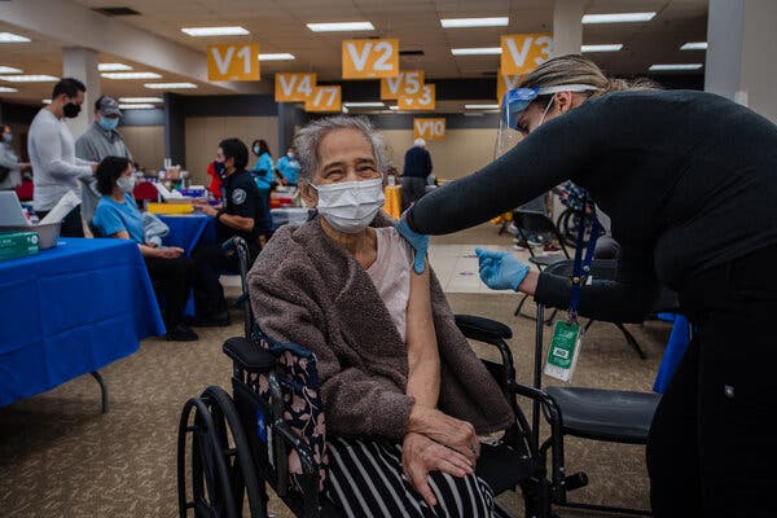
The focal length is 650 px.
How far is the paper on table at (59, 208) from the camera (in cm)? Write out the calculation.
Opposite edges: (73, 191), (40, 224)
Physical size ≈ 18.5 cm
Size in the image = √((73 − 40)² + (224 − 191)²) = 47 px
Depth = focal length × physical size / size in the image = 650 × 18.5 / 47 = 255.9 cm
